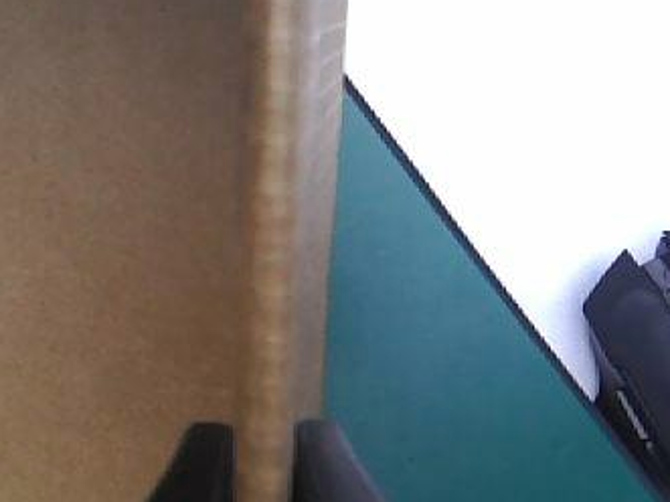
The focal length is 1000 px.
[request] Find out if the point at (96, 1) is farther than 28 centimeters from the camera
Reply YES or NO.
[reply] NO
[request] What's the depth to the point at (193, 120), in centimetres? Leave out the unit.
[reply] 17.0
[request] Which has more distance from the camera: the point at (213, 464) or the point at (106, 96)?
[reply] point at (106, 96)
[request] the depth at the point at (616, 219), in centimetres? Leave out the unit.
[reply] 31.8
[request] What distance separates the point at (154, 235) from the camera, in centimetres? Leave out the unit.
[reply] 17.7
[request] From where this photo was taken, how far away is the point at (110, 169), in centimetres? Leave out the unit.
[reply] 17.4
